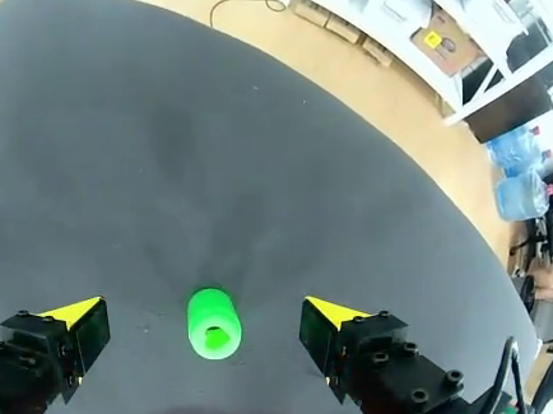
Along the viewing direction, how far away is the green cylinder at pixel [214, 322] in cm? 10.6 centimeters
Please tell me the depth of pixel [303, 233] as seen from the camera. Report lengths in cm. 17.3 centimeters
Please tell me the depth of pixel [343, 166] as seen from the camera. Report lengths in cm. 18.8 centimeters
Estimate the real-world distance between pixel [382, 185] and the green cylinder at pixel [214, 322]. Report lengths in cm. 15.4 centimeters
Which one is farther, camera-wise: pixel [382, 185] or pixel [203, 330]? pixel [382, 185]
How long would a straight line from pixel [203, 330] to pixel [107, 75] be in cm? 18.5 centimeters
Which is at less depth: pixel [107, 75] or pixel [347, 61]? pixel [107, 75]
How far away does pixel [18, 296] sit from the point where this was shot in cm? 11.4 centimeters
